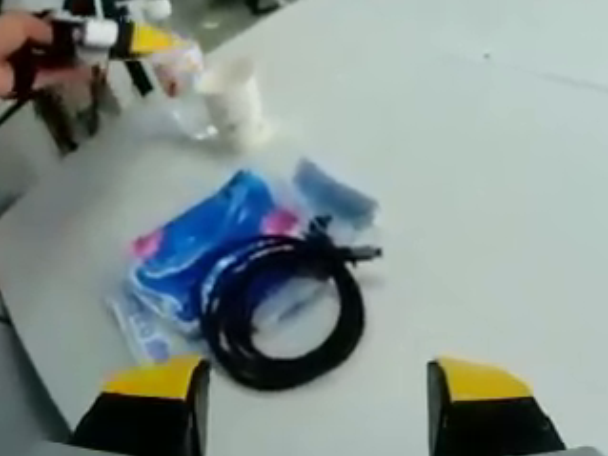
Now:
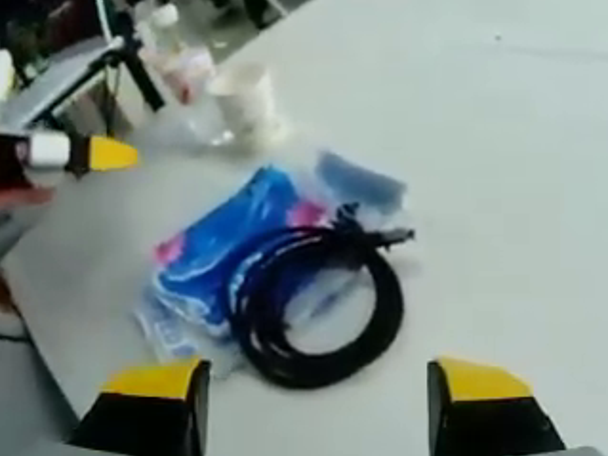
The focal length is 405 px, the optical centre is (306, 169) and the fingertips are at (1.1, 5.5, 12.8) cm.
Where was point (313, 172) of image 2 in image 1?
[290, 181]
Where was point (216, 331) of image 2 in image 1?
[187, 328]
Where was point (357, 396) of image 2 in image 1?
[320, 401]
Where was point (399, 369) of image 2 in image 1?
[357, 377]
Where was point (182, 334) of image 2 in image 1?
[154, 329]
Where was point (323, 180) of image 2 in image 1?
[299, 190]
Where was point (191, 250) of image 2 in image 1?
[168, 247]
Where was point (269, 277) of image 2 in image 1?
[241, 281]
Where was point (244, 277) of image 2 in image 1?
[217, 279]
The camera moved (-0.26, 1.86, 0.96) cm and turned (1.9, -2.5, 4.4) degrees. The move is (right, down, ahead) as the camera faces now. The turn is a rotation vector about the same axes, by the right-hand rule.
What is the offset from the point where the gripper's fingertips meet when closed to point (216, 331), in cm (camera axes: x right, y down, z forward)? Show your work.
In image 1: (187, 328)
Lens distortion: too large to triangulate
Estimated depth ≈ 24.6 cm
Right of the camera ≈ -5.9 cm
Down from the camera ≈ 10.6 cm
Offset = (right, down, depth) − fingertips = (-5.9, 10.6, 24.6) − (1.1, 5.5, 12.8) = (-7.0, 5.1, 11.8) cm
Would the fingertips close on that exact spot? no
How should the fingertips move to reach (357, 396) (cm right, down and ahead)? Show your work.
In image 1: (320, 401)
Lens distortion: too large to triangulate
Estimated depth ≈ 19.9 cm
Right of the camera ≈ 2.9 cm
Down from the camera ≈ 12.7 cm
Offset = (right, down, depth) − fingertips = (2.9, 12.7, 19.9) − (1.1, 5.5, 12.8) = (1.8, 7.2, 7.1) cm
Would the fingertips close on that exact spot? no
